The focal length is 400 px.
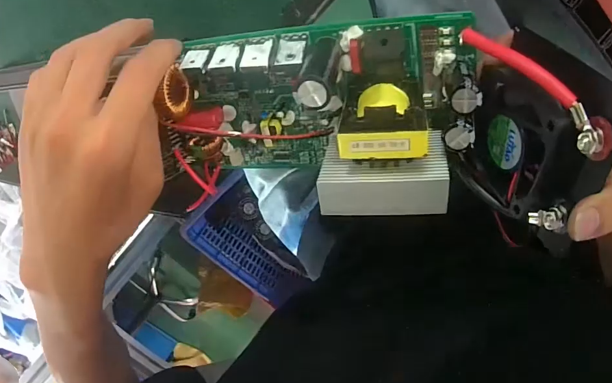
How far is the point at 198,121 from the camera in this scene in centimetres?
23.7

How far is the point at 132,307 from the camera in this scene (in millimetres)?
1813

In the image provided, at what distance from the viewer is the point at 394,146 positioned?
187mm

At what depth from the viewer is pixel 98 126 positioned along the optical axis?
0.519 ft

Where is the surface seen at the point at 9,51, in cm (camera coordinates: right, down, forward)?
(-27.9, -12.1, 28.2)

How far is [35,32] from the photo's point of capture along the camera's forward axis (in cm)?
26.2

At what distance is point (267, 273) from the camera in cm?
117.8

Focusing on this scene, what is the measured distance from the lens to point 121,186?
18.1 cm

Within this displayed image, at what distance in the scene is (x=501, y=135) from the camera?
0.19 m

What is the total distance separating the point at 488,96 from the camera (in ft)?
0.64

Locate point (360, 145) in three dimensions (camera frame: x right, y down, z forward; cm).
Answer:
(2.6, -2.1, 19.1)
